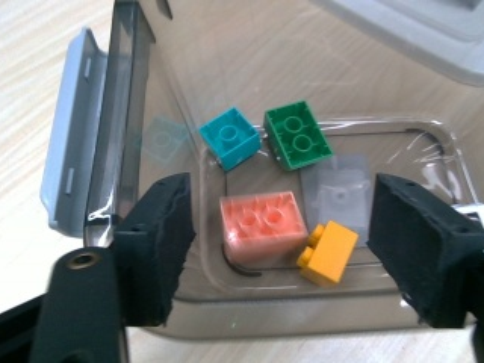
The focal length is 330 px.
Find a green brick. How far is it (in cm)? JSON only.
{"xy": [297, 135], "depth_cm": 23.1}
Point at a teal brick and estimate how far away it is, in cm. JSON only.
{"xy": [232, 136], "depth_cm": 23.6}
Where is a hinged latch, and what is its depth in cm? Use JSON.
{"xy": [74, 127], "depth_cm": 12.5}
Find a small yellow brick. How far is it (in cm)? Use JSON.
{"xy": [327, 251], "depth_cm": 18.9}
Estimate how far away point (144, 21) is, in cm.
14.3
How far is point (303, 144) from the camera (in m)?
0.23
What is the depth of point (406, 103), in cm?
27.3
